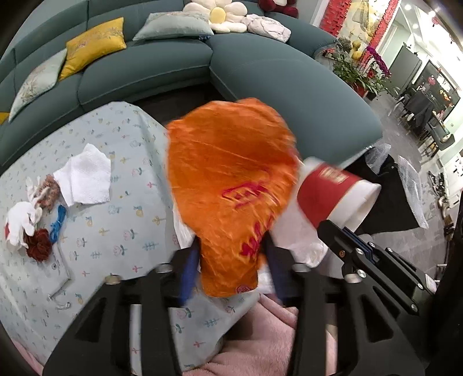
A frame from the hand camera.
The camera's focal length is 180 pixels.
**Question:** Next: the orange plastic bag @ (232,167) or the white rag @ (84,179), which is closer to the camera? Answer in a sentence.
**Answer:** Between the orange plastic bag @ (232,167) and the white rag @ (84,179), the one more in the foreground is the orange plastic bag.

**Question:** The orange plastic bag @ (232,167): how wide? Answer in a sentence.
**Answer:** The width of the orange plastic bag @ (232,167) is 7.9cm.

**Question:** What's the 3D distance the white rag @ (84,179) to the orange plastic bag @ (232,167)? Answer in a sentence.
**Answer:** The distance from the white rag @ (84,179) to the orange plastic bag @ (232,167) is 28.9cm.

